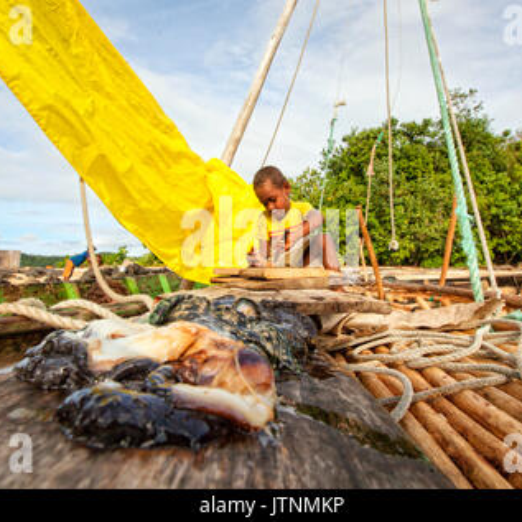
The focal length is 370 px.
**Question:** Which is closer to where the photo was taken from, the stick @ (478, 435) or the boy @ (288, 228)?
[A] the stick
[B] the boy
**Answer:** A

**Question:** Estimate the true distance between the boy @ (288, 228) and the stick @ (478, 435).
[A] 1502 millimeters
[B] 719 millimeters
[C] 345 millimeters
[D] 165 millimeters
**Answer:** A

